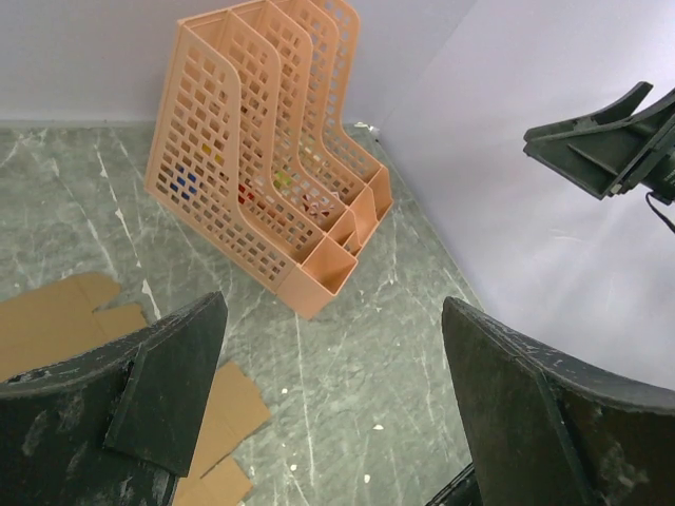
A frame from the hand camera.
I need to know which of the point at x=498, y=33 and the point at x=655, y=194 is farther from the camera. Tell me briefly.
The more distant is the point at x=498, y=33.

depth check: the point at x=440, y=222 beyond the point at x=16, y=353? Answer yes or no.
yes

Estimate the camera's range to the point at x=448, y=33. Tell me briefly.
Its depth is about 84cm.

